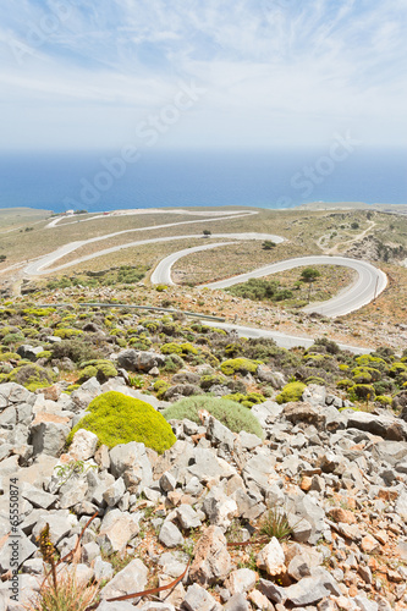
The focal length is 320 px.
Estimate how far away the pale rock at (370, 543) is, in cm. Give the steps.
Edges: (361, 549), (375, 538)
Real size ~ 27.6 cm
Size in pixels = sqrt((375 - 361)**2 + (549 - 538)**2) = 18 px
Depth = focal length * real size / size in pixels = 320 * 27.6 / 18 = 490.7 cm
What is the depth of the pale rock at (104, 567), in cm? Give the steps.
Edges: (99, 555), (99, 581)
Real size ~ 32.7 cm
Size in pixels = 581 - 555 = 26 px
Depth = focal length * real size / size in pixels = 320 * 32.7 / 26 = 402.5 cm
